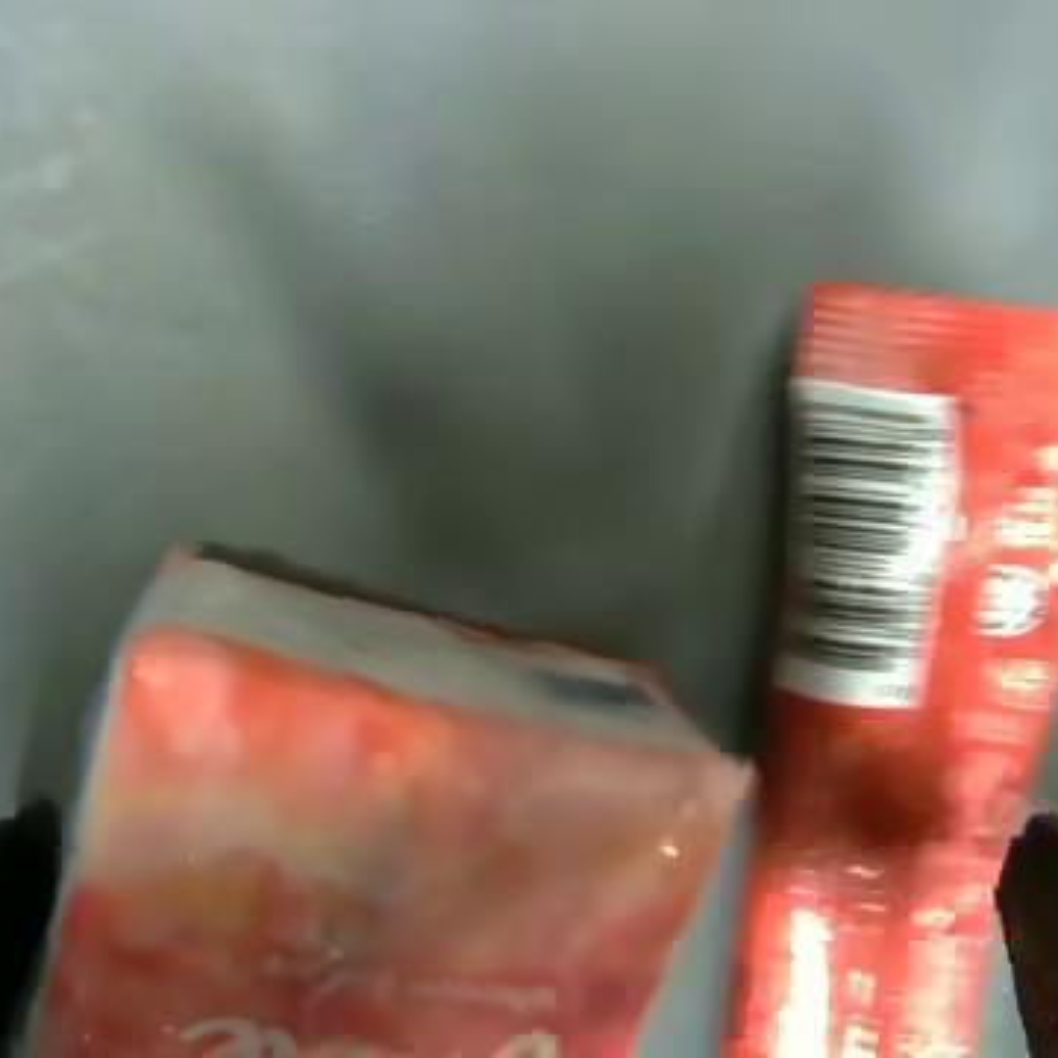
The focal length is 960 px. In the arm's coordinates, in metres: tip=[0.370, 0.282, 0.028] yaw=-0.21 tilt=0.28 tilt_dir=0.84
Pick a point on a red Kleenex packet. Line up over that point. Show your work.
Red Kleenex packet: at (404, 812)
Going straight down, the gripper lands at: (523, 869)
Gap right in the image ≈ -0.012 m
Gap up in the image ≈ 0.016 m
Image right, in the arm's axes = (cos(yaw), sin(yaw)) = (cos(-0.21), sin(-0.21)) = (0.978, -0.208)
Image up, in the arm's axes = (-sin(yaw), cos(yaw)) = (0.208, 0.978)
Move = gap right × image right + gap up × image up = -0.012 × (0.978, -0.208) + 0.016 × (0.208, 0.978) = (-0.008, 0.018) m
Target = tip + move = (0.370, 0.282) + (-0.008, 0.018) = (0.362, 0.300) m
Distance to move = √((-0.008)² + 0.018²) = 0.01970 m
Lined up before the move (within 0.02 m)? 0.01970 < 0.02, so yes
